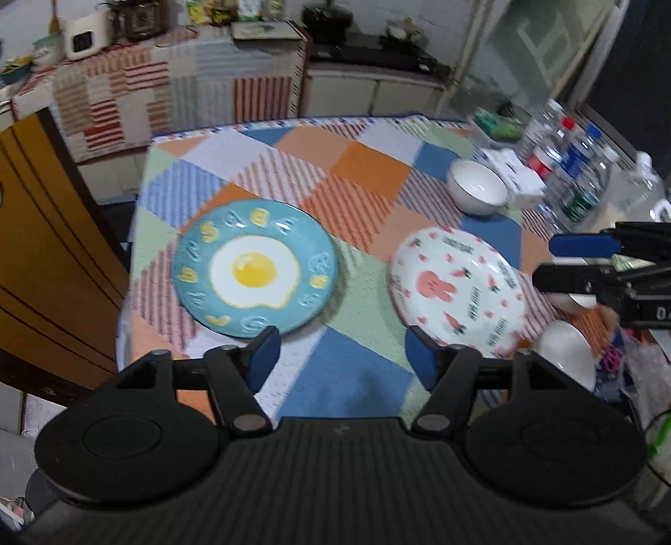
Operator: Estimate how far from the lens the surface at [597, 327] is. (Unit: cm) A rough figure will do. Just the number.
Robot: 42
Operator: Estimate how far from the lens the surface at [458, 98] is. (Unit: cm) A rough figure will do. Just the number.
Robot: 121
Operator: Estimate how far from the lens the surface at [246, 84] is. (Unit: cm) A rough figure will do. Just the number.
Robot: 107
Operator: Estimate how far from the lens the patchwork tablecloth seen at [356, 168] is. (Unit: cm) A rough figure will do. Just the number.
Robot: 53
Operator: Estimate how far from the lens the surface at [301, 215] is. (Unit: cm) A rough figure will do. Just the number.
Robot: 40
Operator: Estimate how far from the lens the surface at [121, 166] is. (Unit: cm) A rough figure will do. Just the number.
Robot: 110
